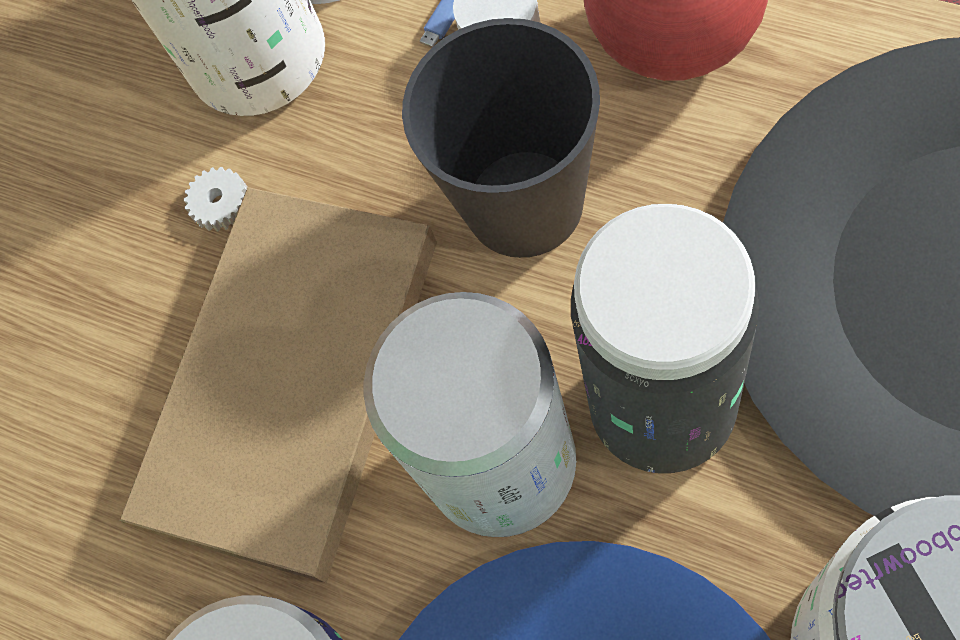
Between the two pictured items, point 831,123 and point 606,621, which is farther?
point 831,123

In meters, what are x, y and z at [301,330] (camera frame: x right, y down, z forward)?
(-0.080, 0.005, 0.526)

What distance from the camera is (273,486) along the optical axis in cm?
50.3

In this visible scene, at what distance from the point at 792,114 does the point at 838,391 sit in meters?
0.131

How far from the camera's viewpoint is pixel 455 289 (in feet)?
1.788

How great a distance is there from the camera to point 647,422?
1.393ft

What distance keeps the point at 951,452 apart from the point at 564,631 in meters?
0.173

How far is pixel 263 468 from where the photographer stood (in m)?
0.506

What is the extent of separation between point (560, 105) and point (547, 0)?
10.2 centimetres

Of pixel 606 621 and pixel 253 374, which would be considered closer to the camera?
pixel 606 621

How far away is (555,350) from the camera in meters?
0.528

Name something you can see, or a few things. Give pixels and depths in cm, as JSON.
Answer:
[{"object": "cup", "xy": [507, 130], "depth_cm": 54.5}, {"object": "gear", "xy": [210, 191], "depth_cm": 57.4}]

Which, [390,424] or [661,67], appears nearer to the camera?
[390,424]

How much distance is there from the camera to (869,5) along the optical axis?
0.566 m

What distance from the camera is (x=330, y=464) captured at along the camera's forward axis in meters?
0.502

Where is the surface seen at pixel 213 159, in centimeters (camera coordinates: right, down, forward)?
(-13.3, -8.0, 58.8)

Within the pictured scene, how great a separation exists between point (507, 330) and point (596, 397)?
54 millimetres

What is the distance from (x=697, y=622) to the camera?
46.6 cm
